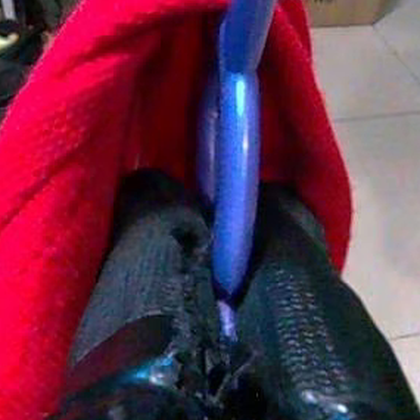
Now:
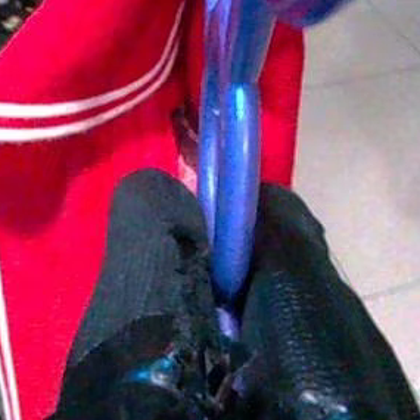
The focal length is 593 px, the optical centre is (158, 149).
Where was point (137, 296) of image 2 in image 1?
on the gripper
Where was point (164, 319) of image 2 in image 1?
on the gripper
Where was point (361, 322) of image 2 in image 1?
on the gripper
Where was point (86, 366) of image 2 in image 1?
on the gripper
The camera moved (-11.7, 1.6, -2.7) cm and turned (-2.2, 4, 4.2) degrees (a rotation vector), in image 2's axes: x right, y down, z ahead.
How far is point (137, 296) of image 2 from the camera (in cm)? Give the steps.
Match in image 1: it moves with the camera, so can't triangulate
Depth by eye ~ 6.4 cm
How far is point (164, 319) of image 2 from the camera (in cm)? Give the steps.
Match in image 1: it moves with the camera, so can't triangulate
Depth by eye ~ 6.2 cm
